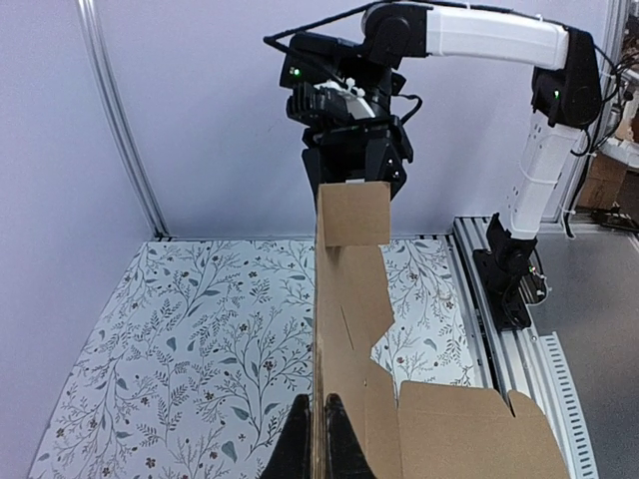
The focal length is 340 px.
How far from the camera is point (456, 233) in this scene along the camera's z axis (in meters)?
0.727

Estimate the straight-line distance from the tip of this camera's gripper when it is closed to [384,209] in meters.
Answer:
0.157

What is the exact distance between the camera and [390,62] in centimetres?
31.0

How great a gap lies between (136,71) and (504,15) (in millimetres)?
652

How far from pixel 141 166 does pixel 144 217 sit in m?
0.133

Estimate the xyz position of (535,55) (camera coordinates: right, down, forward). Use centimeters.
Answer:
(24.4, -19.9, 28.9)

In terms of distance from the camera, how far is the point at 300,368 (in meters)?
0.497

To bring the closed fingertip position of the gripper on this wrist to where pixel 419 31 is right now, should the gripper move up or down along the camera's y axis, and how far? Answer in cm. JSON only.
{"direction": "up", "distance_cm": 25.5}

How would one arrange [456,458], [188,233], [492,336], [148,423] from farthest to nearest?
[188,233], [492,336], [148,423], [456,458]

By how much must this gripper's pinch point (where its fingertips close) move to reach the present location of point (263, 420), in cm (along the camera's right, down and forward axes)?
(-7.7, 21.4, 34.1)

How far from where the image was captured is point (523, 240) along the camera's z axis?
0.462 metres

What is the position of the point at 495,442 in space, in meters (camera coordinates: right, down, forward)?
(0.237, 0.276, 0.350)

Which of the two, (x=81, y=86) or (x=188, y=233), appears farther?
(x=188, y=233)

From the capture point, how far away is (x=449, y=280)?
607 mm

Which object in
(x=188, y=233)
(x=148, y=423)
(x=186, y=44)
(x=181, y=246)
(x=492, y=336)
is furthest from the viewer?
(x=188, y=233)

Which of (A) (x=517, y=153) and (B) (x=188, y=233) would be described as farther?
(B) (x=188, y=233)

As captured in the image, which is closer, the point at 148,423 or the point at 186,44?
the point at 148,423

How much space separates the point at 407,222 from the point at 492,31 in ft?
1.708

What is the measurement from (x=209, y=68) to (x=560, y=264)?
0.822m

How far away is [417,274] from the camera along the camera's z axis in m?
0.627

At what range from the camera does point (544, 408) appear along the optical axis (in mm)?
386

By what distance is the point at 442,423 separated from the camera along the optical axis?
39.0cm

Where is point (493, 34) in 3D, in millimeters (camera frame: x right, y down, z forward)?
(187, -210, 284)

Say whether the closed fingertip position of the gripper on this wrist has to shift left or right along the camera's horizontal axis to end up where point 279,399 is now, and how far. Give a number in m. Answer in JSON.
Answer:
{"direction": "left", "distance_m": 0.056}

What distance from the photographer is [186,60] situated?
56.4cm

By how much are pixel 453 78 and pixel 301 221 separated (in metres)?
0.452

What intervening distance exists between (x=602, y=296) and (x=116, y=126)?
3.581 feet
